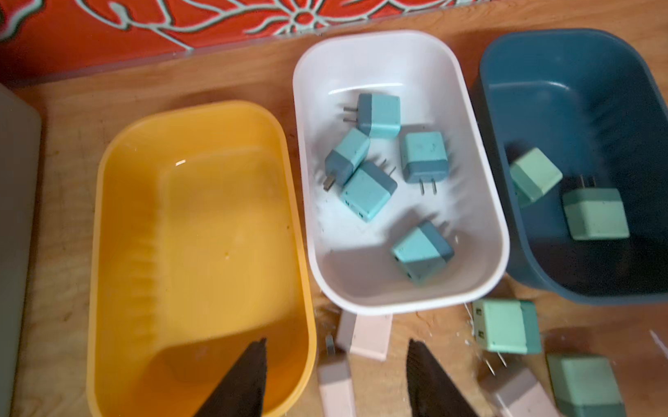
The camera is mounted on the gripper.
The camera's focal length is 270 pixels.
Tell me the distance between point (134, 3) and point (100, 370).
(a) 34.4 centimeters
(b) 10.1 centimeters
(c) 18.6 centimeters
a

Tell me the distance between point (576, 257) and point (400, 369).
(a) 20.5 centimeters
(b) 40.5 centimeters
a

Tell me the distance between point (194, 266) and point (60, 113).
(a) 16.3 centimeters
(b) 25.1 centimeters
b

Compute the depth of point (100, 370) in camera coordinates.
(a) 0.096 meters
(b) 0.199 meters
b

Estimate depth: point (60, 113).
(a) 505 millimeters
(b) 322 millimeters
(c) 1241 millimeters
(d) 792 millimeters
b

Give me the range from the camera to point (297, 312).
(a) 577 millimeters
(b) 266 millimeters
b

